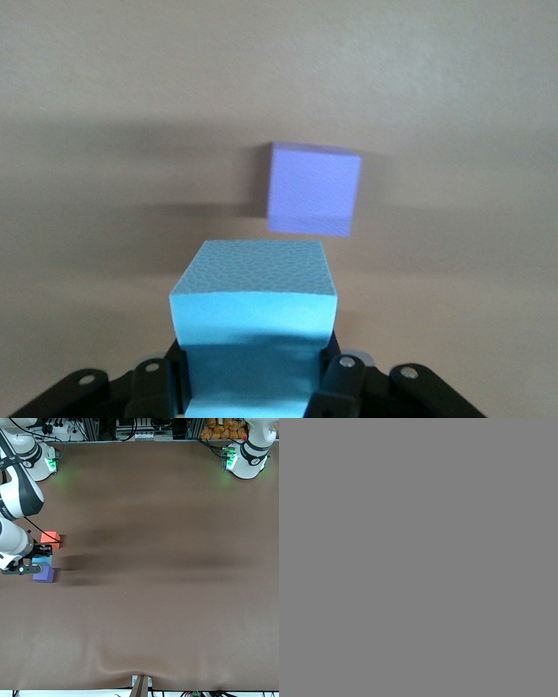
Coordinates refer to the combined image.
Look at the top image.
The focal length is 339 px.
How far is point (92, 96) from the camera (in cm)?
26.6
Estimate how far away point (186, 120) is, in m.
0.273
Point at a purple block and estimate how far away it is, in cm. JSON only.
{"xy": [314, 189], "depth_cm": 23.2}
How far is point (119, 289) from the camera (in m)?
0.319
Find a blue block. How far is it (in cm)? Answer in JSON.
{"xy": [253, 318], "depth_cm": 12.0}
